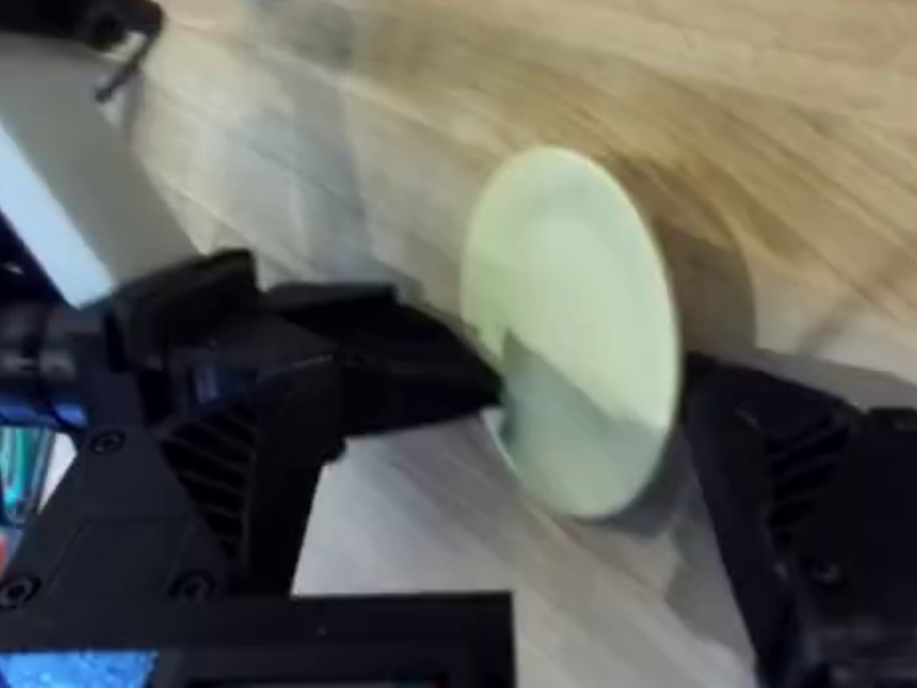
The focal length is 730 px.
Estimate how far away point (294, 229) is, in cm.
36.0
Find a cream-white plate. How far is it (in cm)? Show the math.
Pixel: (568, 318)
Opposite edges: (528, 151), (618, 513)
Apparent size = √((618 - 528)² + (513 - 151)²) = 373 px
Actual size ≈ 11.5 cm
Depth = focal length · actual size / apparent size = 730 · 11.5 / 373 = 22.5 cm
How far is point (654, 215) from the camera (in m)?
0.236
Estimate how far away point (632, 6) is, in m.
0.241
